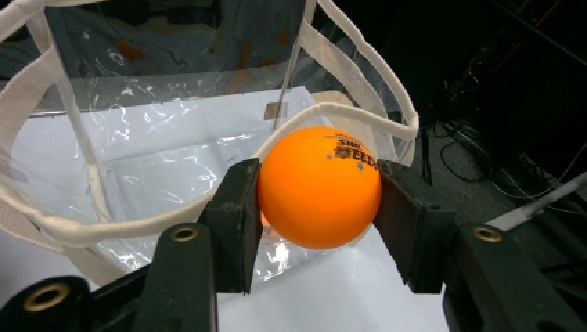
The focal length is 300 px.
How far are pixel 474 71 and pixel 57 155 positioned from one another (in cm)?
185.0

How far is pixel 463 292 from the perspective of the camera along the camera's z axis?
0.065 meters

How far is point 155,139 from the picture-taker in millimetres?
382

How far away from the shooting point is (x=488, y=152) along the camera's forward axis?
5.216ft

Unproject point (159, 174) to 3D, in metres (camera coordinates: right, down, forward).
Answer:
(-0.159, 0.011, 0.359)

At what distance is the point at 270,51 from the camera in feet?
1.113

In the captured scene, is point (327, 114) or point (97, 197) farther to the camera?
point (97, 197)

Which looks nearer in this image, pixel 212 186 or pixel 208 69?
pixel 208 69

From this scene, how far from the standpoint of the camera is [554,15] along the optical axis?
1410 millimetres

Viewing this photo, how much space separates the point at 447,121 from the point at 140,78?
180.6 centimetres

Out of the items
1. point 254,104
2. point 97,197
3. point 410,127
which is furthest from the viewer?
point 254,104

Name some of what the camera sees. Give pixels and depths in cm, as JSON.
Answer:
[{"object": "handle", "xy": [345, 67], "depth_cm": 29.1}]

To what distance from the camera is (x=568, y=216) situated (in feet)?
4.874

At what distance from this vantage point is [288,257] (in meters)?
0.336

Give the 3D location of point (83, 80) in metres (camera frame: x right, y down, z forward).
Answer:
(-0.189, -0.077, 0.270)

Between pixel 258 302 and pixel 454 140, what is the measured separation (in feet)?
5.566

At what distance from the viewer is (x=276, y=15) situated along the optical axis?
0.302 m

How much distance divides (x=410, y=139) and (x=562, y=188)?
1485 mm
